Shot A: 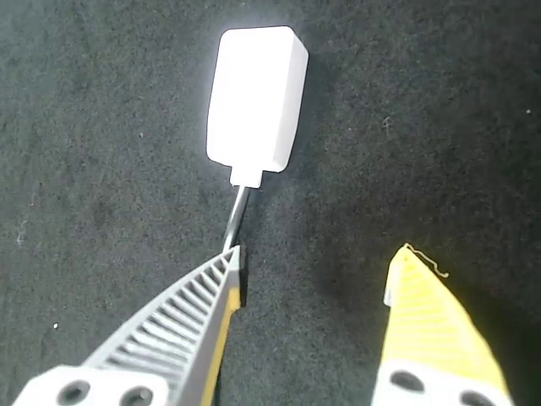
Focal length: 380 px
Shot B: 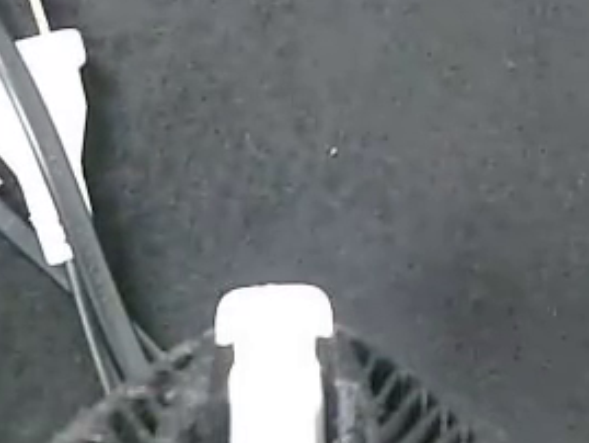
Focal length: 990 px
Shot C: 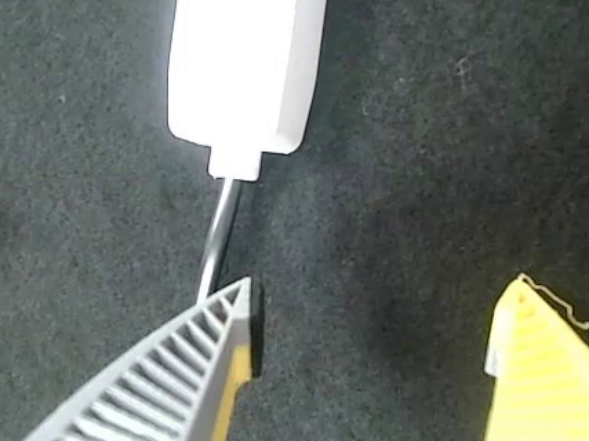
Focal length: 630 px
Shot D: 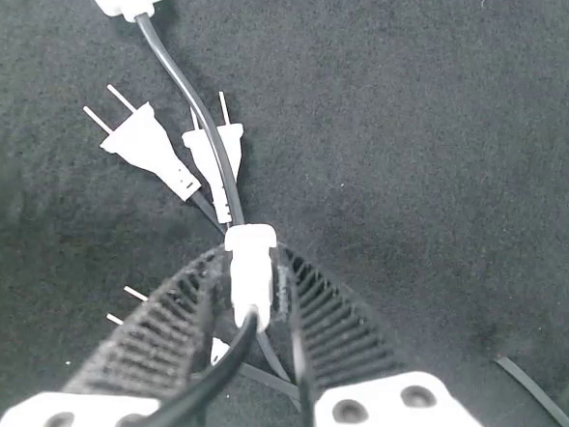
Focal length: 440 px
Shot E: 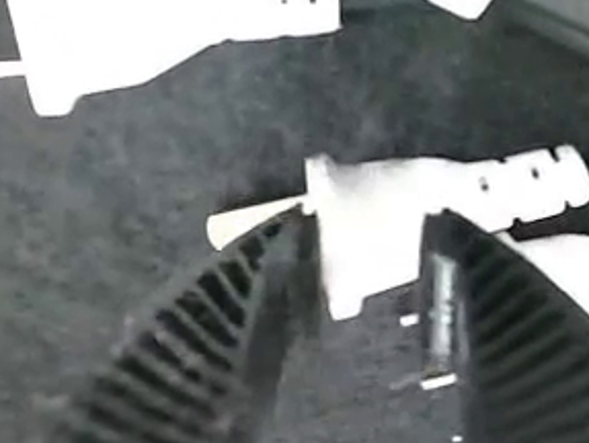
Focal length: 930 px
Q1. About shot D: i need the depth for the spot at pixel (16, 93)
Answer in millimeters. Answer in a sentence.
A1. The spot at pixel (16, 93) has a depth from the camera of 173mm.

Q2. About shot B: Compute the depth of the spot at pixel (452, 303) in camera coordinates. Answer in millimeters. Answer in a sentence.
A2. Along the camera's viewing axis, the spot at pixel (452, 303) is 186mm out.

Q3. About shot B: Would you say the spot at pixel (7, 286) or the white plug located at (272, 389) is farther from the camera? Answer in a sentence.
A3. Between the spot at pixel (7, 286) and the white plug located at (272, 389), the one lying at greater depth is the spot at pixel (7, 286).

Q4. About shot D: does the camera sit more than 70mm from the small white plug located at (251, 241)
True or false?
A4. true

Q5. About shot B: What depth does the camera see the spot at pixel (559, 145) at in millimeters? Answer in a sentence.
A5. Judging by eye, the spot at pixel (559, 145) is 189mm from the camera.

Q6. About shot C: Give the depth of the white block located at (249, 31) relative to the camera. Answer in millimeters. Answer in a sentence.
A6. The range from the camera to the white block located at (249, 31) is 135mm.

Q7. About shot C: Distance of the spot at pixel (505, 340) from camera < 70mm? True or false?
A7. false

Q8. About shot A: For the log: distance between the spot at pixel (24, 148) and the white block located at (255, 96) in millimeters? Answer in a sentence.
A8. The Euclidean distance from the spot at pixel (24, 148) to the white block located at (255, 96) measures 147mm.

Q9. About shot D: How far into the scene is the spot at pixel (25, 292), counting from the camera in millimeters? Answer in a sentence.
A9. The depth at the spot at pixel (25, 292) is 174mm.

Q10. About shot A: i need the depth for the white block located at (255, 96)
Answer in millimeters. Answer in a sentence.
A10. Measured from the camera, the white block located at (255, 96) is 137mm away.

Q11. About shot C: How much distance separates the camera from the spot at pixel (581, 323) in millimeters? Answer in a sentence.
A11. Measured from the camera, the spot at pixel (581, 323) is 126mm away.

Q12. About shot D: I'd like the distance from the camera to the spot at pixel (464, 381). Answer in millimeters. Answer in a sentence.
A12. From the lens, the spot at pixel (464, 381) is about 194mm away.

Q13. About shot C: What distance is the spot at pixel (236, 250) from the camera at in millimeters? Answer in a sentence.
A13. The depth at the spot at pixel (236, 250) is 155mm.

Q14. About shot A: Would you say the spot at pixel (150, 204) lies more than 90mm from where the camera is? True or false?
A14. true

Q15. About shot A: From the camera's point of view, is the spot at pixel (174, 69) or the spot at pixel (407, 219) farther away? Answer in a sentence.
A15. Of the pair the spot at pixel (407, 219) and the spot at pixel (174, 69), the one farther out is the spot at pixel (174, 69).

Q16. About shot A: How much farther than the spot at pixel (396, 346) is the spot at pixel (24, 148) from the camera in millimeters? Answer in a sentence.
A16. The difference in camera distance, the spot at pixel (24, 148) minus the spot at pixel (396, 346), is 123mm.

